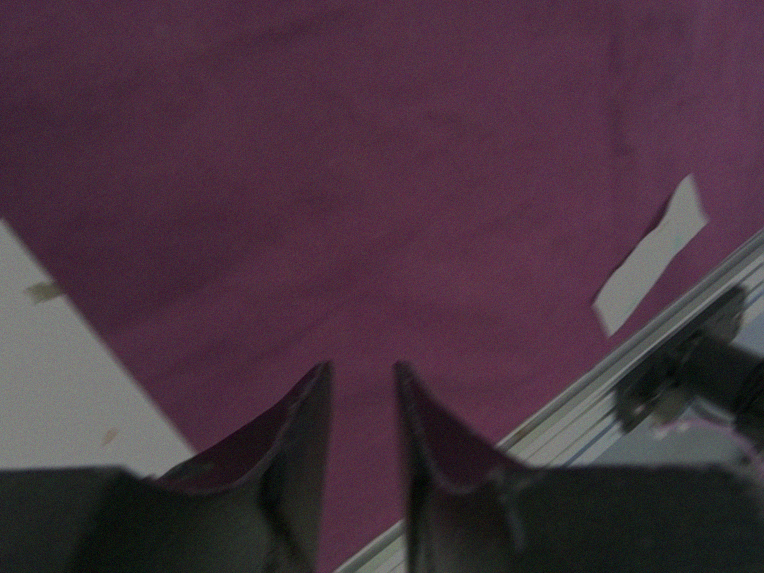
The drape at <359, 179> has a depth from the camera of 8 in.
